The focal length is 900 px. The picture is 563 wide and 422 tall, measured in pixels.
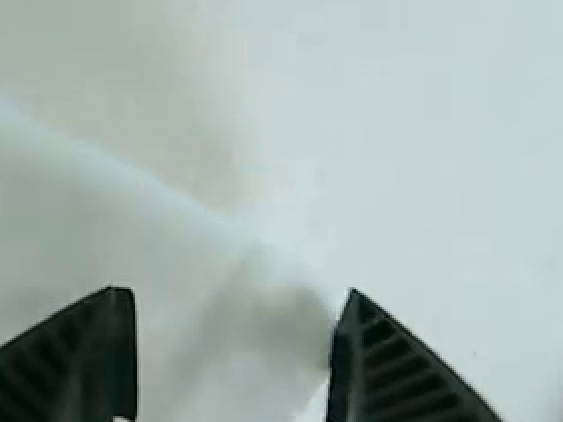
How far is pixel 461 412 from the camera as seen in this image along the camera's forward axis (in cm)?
10.7

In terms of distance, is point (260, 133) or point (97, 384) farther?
point (260, 133)

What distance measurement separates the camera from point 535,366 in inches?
6.96

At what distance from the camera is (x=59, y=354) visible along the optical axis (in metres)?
0.115

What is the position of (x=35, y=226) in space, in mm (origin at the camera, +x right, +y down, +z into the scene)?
(-43, 3, 154)

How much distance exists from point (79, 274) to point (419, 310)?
2.47 inches

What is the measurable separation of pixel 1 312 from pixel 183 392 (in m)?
0.036

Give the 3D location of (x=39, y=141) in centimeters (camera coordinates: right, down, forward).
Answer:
(-4.2, -1.2, 15.3)

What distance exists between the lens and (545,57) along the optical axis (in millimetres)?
169

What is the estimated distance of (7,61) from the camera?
151 millimetres

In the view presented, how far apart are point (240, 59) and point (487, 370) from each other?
74mm

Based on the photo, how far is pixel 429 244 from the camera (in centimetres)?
17.0

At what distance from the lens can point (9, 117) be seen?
152 mm

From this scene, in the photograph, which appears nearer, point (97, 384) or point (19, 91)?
point (97, 384)

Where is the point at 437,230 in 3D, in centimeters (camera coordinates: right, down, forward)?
(2.8, 0.3, 17.0)

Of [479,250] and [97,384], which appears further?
[479,250]

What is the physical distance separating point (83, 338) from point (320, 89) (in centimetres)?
6.7

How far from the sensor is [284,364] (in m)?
0.168

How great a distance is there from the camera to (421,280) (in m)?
0.170
